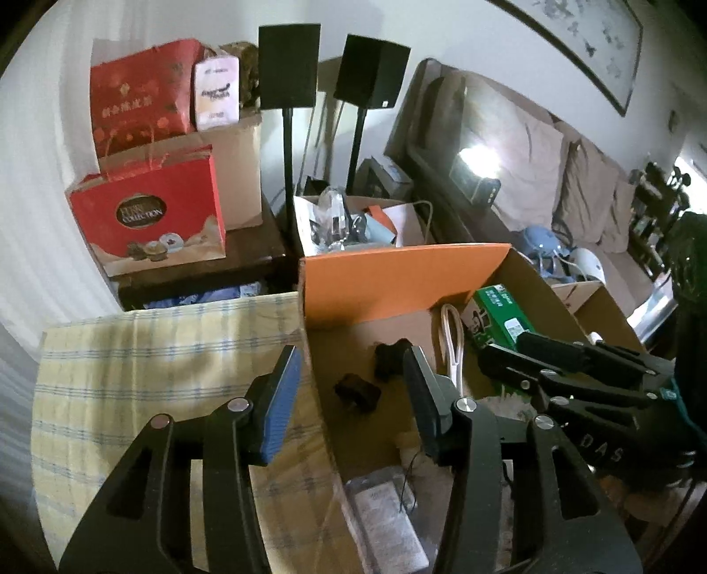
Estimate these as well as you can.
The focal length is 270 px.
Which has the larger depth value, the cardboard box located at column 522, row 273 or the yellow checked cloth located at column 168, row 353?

cardboard box

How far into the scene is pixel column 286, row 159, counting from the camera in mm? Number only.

711

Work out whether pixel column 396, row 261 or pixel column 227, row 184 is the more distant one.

pixel column 227, row 184

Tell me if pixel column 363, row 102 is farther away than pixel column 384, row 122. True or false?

False.

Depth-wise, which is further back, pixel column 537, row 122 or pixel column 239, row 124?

pixel column 537, row 122

